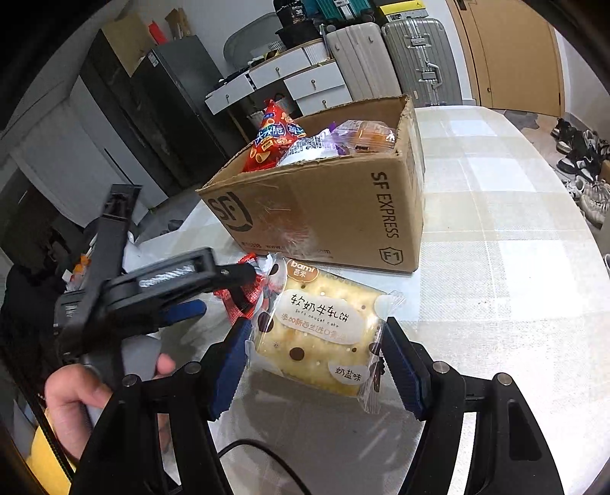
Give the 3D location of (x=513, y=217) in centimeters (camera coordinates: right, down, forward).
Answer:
(20.5, -4.9, 17.6)

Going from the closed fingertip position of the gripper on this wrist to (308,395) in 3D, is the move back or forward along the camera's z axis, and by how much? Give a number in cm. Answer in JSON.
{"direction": "forward", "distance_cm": 3.5}

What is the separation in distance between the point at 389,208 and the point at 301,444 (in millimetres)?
183

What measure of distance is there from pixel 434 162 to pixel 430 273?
0.185 meters

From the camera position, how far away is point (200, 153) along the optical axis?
188.8cm

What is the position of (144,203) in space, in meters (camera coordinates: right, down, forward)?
(-2.639, -0.943, 2.814)

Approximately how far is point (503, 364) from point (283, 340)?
0.154 m

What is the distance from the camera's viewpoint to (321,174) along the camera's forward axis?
0.470 feet

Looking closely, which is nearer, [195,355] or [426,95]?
[195,355]

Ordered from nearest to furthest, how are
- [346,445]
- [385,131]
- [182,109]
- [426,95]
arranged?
1. [346,445]
2. [385,131]
3. [426,95]
4. [182,109]

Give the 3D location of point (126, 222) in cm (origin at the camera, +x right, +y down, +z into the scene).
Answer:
(-14.6, -3.2, 13.4)

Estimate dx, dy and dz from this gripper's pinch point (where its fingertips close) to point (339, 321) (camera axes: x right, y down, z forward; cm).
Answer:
(1.1, -0.8, -1.5)

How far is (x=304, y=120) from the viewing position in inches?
10.30

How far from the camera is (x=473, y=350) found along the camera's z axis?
0.134m

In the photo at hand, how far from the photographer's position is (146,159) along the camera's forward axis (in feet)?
6.886

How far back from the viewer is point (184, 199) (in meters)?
2.311

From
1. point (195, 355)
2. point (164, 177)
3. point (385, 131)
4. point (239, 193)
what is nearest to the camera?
point (385, 131)

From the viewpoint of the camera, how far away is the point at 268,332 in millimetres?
112

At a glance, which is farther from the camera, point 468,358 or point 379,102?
point 379,102

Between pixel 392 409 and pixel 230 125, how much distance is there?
2.297 m

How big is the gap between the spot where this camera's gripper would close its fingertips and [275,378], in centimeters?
9.0

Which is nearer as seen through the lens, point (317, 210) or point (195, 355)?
point (317, 210)

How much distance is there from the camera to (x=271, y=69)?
114.3 cm

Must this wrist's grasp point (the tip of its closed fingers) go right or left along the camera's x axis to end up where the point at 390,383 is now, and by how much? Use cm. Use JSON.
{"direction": "right", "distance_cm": 5.3}

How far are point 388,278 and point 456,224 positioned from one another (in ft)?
0.308

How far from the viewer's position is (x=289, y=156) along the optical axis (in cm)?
18.9
